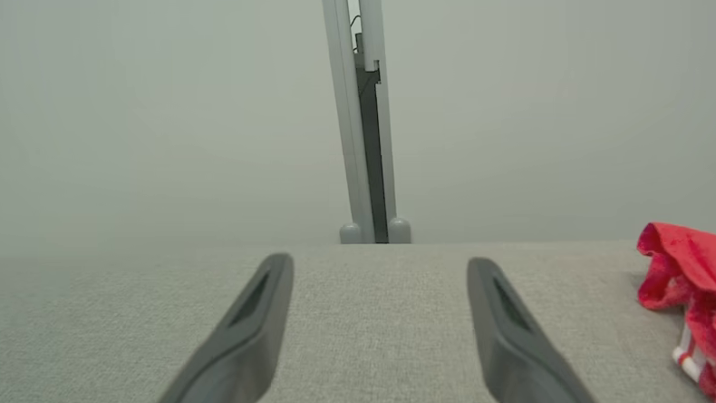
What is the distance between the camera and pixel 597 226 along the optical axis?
2.322ft

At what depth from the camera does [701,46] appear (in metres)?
0.589

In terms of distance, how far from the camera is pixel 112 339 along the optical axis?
0.320 metres

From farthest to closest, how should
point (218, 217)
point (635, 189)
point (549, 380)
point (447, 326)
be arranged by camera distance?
point (218, 217) → point (635, 189) → point (447, 326) → point (549, 380)

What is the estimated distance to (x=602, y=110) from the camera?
0.644 meters

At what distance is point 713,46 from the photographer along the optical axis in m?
0.586

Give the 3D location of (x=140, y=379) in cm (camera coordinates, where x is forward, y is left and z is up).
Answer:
(27.4, 13.6, -11.2)

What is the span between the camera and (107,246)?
0.861 meters

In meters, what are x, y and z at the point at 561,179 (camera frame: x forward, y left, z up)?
(0.692, -0.325, 0.036)

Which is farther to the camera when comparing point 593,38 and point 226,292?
point 593,38

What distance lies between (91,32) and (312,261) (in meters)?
0.569

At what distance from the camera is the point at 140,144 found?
0.773 meters

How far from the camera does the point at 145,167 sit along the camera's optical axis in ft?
2.589

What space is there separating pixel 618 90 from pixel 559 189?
0.165 m

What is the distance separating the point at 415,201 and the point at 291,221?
0.722 ft

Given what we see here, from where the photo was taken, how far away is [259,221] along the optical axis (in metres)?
0.795

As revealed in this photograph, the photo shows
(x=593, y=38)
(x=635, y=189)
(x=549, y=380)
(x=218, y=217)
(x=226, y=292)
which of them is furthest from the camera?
(x=218, y=217)

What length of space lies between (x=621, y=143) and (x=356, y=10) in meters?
0.443

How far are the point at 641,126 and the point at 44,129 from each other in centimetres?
96.6

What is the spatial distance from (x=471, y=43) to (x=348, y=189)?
11.52 inches

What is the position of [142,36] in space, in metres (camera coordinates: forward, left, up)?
(0.708, 0.324, 0.247)

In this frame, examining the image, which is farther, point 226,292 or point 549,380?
point 226,292

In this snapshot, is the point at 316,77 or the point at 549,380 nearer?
the point at 549,380
